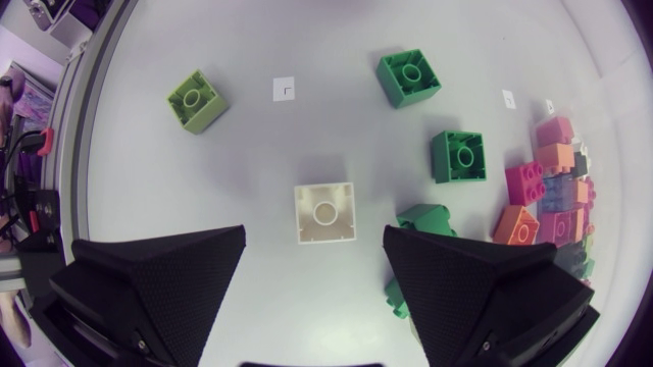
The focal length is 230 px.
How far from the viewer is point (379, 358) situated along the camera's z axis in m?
0.13

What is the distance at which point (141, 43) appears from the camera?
0.547 feet

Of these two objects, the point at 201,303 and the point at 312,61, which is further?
the point at 312,61

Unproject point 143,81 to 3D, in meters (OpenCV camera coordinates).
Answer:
(-0.163, -0.085, 0.160)

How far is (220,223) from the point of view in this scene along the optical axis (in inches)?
5.68

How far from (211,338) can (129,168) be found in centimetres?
15.6

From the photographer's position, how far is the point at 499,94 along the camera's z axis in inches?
5.95

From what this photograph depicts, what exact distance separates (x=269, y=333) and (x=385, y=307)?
0.274 ft

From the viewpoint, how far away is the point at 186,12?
0.17m

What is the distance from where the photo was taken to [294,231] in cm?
14.3

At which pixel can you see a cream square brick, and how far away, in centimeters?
(327,213), 12.3 centimeters

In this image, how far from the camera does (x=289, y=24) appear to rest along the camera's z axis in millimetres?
161

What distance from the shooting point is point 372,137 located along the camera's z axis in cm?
14.9

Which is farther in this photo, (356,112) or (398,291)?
(356,112)

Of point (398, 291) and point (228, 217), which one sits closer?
point (398, 291)

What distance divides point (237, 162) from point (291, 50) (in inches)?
3.64

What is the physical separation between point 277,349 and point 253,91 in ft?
0.62

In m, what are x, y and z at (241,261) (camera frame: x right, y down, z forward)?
(-0.051, 0.060, 0.141)
